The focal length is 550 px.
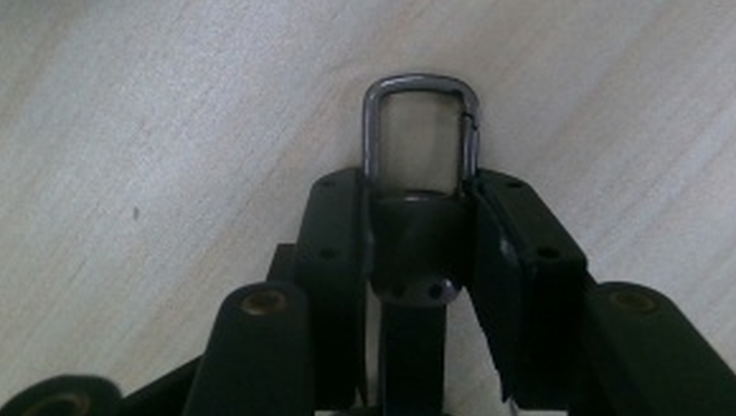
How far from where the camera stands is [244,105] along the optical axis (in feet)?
0.338

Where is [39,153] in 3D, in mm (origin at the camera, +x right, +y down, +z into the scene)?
(-63, -11, 105)

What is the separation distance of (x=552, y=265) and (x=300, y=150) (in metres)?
0.054

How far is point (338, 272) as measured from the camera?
0.237 ft

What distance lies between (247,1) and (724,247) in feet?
0.348

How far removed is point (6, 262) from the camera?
111 millimetres

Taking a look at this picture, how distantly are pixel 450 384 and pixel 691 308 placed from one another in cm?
5.3

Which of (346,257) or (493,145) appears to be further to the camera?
(493,145)

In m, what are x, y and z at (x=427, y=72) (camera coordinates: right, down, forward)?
(0.011, -0.025, 0.102)

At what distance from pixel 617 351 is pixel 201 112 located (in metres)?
0.080

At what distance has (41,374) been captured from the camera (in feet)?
0.388

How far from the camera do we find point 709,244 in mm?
113

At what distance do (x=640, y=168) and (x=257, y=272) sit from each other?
79 mm

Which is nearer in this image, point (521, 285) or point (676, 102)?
point (521, 285)

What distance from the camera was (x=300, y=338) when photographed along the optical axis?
65 millimetres

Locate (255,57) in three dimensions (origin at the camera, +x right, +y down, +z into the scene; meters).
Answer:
(-0.021, -0.028, 0.100)

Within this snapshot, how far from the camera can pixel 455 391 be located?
12.1 cm

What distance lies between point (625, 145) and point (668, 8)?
2.6 centimetres

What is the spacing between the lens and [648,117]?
0.105 metres

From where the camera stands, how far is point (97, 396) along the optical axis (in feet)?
0.201
